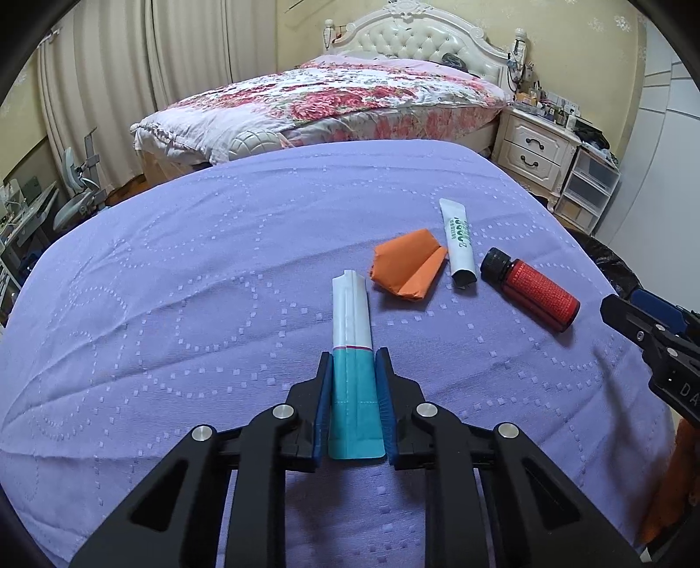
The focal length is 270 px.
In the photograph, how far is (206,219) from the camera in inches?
8.18

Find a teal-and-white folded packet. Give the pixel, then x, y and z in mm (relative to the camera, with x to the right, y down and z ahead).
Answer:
(352, 332), at (0, 18, 123)

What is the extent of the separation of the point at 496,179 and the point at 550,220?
0.260ft

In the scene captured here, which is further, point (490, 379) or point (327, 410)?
point (490, 379)

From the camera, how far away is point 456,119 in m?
0.840

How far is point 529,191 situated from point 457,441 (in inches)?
73.63

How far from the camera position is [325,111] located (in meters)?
0.465

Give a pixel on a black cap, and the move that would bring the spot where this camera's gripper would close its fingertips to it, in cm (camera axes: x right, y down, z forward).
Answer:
(496, 266), offset (9.0, -5.2, 2.0)

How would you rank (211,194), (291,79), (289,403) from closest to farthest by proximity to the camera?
(289,403)
(211,194)
(291,79)

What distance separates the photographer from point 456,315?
14.5 cm

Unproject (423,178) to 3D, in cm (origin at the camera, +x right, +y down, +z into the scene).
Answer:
(6.9, -11.5, 24.4)

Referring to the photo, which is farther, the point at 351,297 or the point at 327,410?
the point at 351,297

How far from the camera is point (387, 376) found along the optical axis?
9.8 cm

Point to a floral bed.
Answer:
(333, 101)

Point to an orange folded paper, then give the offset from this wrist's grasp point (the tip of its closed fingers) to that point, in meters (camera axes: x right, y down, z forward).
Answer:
(405, 267), offset (0.030, -0.050, 0.020)

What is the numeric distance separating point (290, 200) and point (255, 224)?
0.133 feet

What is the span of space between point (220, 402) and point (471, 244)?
178 mm

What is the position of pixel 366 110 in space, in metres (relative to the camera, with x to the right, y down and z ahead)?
(0.031, -0.438, 0.533)

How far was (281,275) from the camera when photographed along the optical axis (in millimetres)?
164

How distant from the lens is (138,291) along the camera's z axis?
156mm

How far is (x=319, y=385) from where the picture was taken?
0.309 ft
